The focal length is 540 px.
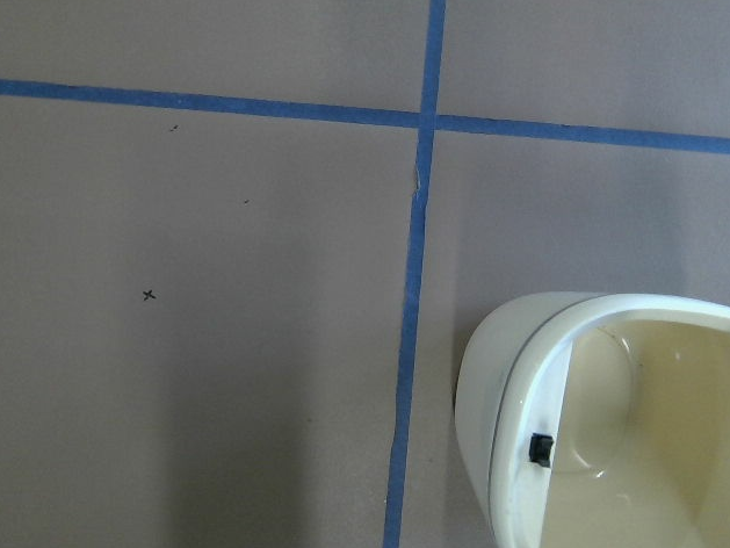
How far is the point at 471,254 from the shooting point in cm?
34.3

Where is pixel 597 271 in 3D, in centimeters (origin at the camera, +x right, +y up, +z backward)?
(14.9, 0.2, -34.3)

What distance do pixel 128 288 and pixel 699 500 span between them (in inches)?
13.81

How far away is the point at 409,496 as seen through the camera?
1.130ft

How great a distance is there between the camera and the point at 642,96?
0.342m

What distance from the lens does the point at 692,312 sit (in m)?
0.203

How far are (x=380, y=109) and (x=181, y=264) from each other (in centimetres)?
16.0

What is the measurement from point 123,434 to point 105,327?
2.73 inches

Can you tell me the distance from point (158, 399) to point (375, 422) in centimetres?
13.9

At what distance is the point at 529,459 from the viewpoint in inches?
8.35

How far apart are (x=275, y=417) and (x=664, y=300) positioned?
0.772 ft

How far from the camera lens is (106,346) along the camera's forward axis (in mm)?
343

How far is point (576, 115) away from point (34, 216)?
0.351 meters

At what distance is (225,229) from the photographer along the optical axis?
1.122 ft

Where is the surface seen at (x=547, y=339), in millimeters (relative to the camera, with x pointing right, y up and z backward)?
(71, -26, -209)

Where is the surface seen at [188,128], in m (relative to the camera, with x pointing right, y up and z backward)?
(-0.112, 0.093, -0.341)

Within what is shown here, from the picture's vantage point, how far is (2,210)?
34.1 cm

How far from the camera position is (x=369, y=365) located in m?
0.343
